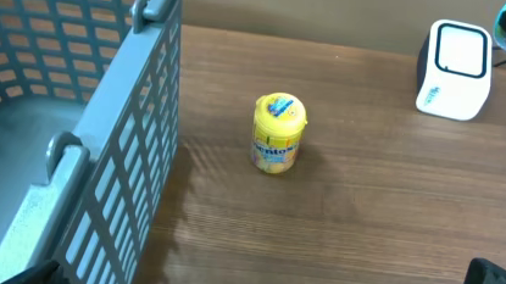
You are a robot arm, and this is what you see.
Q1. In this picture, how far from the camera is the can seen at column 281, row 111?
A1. about 42.7cm

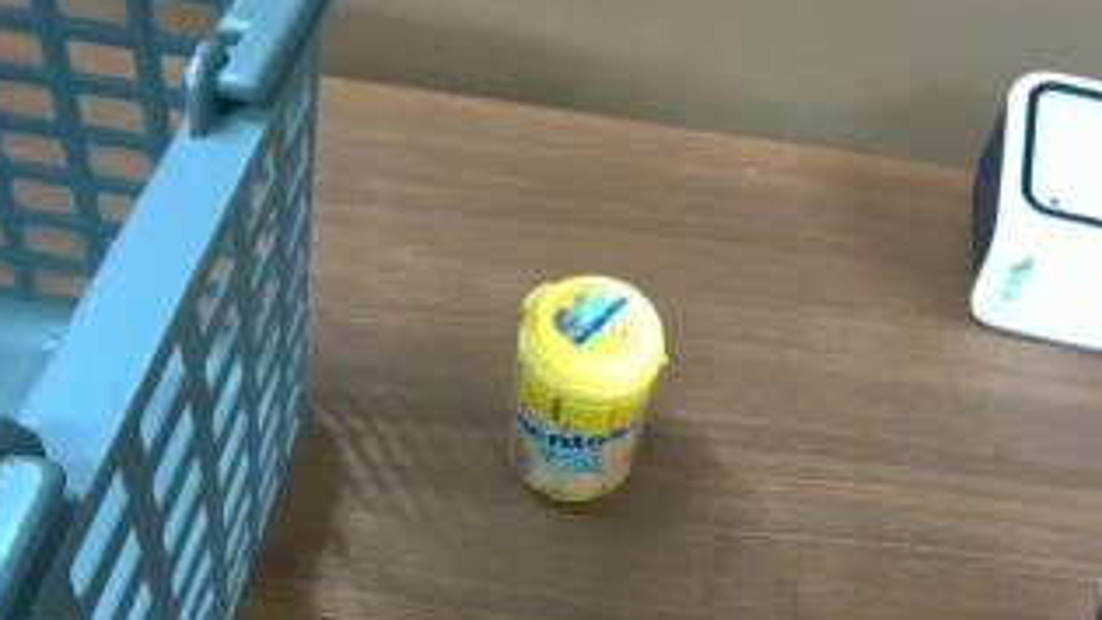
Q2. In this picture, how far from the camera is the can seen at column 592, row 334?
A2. about 43.8cm

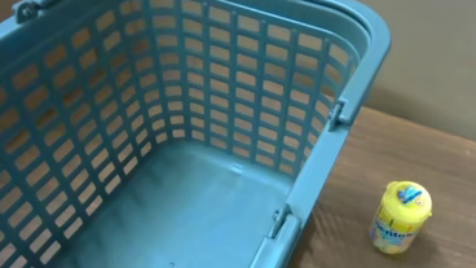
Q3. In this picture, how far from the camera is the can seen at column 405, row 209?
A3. about 48.1cm

